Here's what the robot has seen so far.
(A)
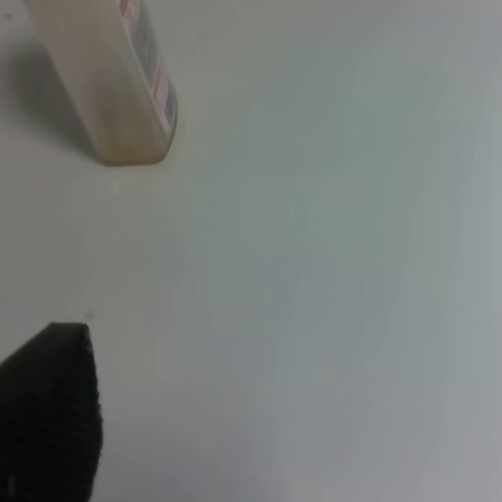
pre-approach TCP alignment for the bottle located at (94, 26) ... left 10.3 cm, up 0.7 cm
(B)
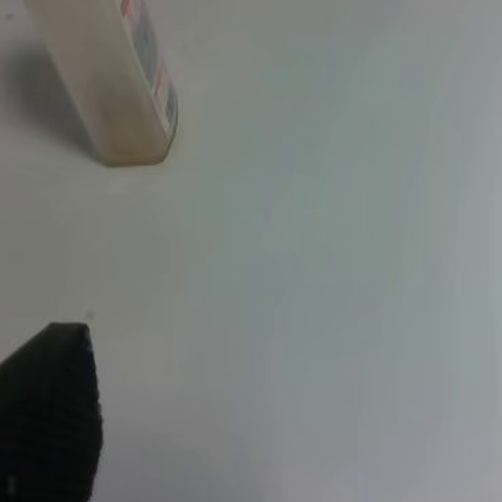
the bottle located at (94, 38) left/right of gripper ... left
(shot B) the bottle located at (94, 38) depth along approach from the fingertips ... 24.5 cm
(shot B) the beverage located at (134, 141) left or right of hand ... left
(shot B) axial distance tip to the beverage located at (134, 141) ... 28.0 cm
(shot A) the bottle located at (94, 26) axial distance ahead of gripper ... 24.2 cm
